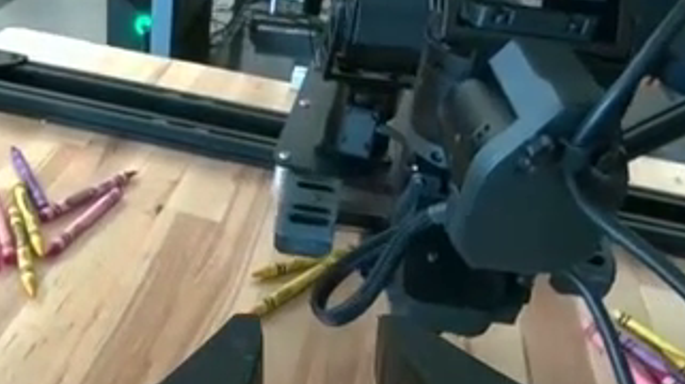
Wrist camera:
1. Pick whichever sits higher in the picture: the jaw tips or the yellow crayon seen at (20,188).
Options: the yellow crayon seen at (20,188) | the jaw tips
the yellow crayon seen at (20,188)
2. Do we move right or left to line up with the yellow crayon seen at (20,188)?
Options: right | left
left
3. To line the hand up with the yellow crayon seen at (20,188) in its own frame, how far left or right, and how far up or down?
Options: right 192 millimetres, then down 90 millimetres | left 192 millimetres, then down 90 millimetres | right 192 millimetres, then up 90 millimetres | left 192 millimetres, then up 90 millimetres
left 192 millimetres, then down 90 millimetres
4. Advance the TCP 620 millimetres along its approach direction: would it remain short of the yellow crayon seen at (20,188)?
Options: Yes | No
No
